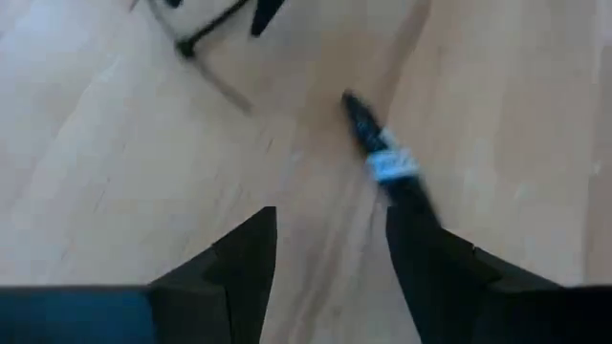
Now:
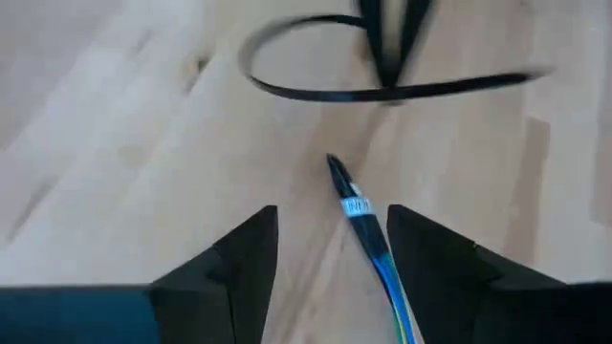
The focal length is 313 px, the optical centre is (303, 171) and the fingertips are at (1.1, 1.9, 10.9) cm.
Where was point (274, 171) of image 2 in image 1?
[273, 120]
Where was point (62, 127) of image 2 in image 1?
out of view
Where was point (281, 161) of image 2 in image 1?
[282, 106]
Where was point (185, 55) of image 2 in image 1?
out of view
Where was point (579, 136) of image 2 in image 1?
out of view
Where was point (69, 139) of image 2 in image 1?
out of view
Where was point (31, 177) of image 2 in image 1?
out of view
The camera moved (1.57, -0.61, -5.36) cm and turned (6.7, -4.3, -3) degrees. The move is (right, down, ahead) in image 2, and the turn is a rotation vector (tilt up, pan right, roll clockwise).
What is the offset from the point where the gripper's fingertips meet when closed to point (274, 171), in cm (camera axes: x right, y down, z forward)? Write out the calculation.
Same point in image 1: (273, 120)
Lens distortion: small
Without the rotation = (273, 120) rotated by (-6.7, 4.3, 3) degrees = (299, 156)
Shift in x = 299 - 274 = 25 px
Pixels from centre = 299 - 303 = -4 px
Depth = (focal length * move right - pixels from centre * move ahead) / shift = (313 * 1.57 - (-4) * (-5.36)) / 25 = (491.41 - 21.44) / 25 = 469.97 / 25 = 18.8 cm
Right of the camera = (x - centre x) * depth / focal length = (274 - 303) * 18.8 / 313 = -1.7 cm
Down from the camera = (y - centre y) * depth / focal length = (171 - 171) * 18.8 / 313 = 0.0 cm
From the fingertips = (right, down, depth) - fingertips = (-1.7, 0.0, 18.8) - (1.1, 1.9, 10.9) = (-2.8, -1.9, 7.9) cm
Between the fingers? no
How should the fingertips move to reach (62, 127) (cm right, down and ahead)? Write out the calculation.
Same point in image 1: out of view, so can't triangulate
Depth: about 20.3 cm
Right of the camera: about -15.9 cm
Down from the camera: about -2.9 cm
From the fingertips = (right, down, depth) - fingertips = (-15.9, -2.9, 20.3) - (1.1, 1.9, 10.9) = (-17.0, -4.8, 9.4) cm
Between the fingers? no
